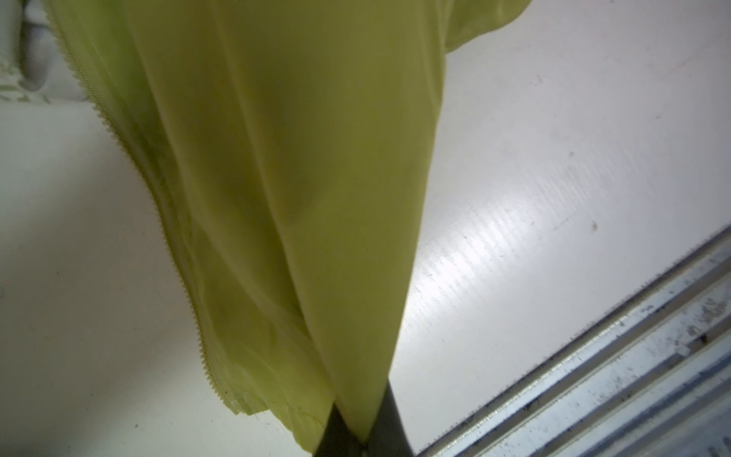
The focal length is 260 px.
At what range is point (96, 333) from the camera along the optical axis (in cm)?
17.1

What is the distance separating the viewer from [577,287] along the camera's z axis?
0.160 m

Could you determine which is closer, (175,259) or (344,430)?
(344,430)

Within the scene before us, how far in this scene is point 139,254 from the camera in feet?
0.540

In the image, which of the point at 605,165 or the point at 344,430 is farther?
the point at 605,165

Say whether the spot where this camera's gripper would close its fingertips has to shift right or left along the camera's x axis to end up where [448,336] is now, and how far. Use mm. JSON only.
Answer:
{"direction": "right", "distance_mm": 55}

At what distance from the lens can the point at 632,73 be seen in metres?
0.146

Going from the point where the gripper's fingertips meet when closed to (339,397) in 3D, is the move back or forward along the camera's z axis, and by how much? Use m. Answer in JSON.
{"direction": "back", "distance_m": 0.022}

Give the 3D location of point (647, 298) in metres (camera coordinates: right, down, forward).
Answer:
(0.177, 0.041, 0.159)

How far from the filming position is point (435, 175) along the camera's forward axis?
15.5 centimetres

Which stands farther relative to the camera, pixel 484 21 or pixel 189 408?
pixel 189 408

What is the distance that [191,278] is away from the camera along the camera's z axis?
6.45 inches

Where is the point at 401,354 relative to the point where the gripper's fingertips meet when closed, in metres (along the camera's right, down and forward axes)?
(0.025, 0.026, 0.073)

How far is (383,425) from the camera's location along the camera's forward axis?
6.3 centimetres

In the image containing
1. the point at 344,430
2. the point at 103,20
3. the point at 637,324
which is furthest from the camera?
the point at 637,324

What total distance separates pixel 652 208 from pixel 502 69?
0.120 metres

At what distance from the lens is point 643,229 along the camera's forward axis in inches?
6.11

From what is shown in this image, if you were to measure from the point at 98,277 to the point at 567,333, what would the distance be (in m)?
0.308

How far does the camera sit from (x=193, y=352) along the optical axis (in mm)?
171

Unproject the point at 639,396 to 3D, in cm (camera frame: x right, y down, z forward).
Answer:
(17.9, 10.2, 16.5)

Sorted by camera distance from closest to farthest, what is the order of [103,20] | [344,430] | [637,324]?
[344,430] < [103,20] < [637,324]

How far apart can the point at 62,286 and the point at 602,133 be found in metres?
0.353

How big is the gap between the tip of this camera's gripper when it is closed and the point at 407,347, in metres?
0.081

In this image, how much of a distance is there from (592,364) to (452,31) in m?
0.212

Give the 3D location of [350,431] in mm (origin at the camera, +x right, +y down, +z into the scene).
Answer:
(-4, 46, 62)

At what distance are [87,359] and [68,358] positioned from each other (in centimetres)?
1.3

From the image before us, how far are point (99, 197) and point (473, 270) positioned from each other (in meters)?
0.241
